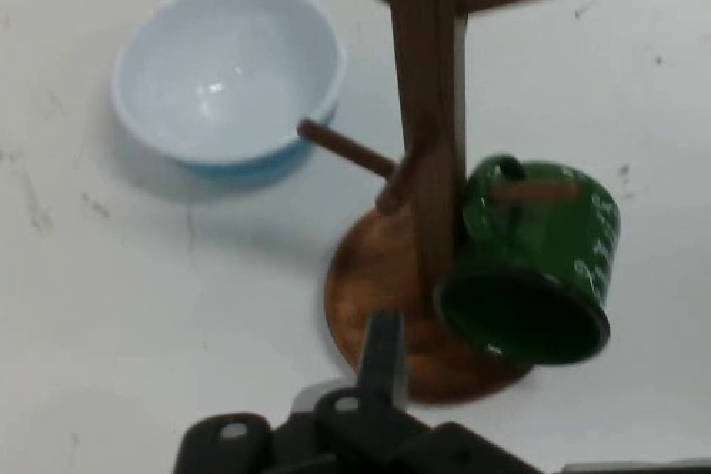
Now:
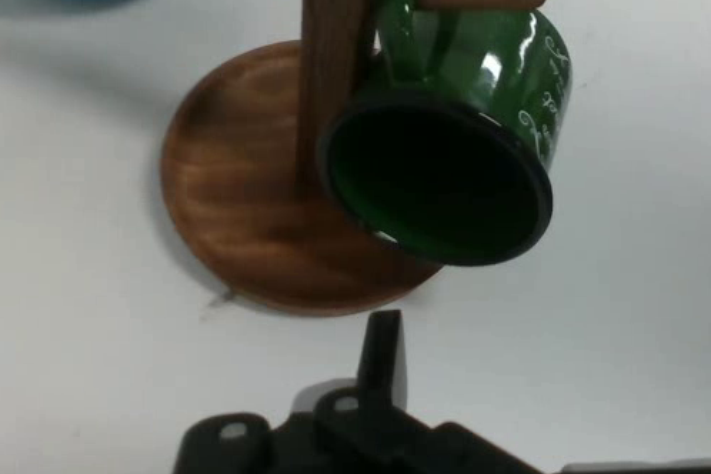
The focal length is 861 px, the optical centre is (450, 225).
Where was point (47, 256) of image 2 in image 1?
[254, 383]
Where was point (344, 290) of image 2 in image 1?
[468, 387]
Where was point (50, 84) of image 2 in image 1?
[239, 251]
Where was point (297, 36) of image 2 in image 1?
hidden
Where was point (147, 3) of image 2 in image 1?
[298, 175]
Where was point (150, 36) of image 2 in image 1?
[304, 201]
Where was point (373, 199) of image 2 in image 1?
[479, 322]
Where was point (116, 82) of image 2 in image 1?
[284, 242]
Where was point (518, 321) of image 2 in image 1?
[608, 396]
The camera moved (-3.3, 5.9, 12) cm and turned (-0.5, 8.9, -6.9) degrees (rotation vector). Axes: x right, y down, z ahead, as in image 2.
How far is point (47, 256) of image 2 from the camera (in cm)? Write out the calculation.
In image 1: (254, 383)
Lens distortion: small
With the camera's turn undone = (254, 383) rotated by (0.5, -8.9, 6.9) degrees = (89, 349)
Shift in y = 349 - 256 = 93 px
Pixels from centre = 349 - 225 = 124 px
Depth = (focal length × move down - pixels from centre × move ahead) / shift = (861 × 5.9 - 124 × 12) / 93 = (5079.9 - 1488) / 93 = 3591.9 / 93 = 38.6 cm
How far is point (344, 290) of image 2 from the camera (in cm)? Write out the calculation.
In image 1: (468, 387)
Lens distortion: small
With the camera's turn undone = (468, 387) rotated by (0.5, -8.9, 6.9) degrees = (315, 374)
Shift in y = 374 - 290 = 84 px
Pixels from centre = 374 - 225 = 149 px
Depth = (focal length × move down - pixels from centre × move ahead) / shift = (861 × 5.9 - 149 × 12) / 84 = (5079.9 - 1788) / 84 = 3291.9 / 84 = 39.2 cm
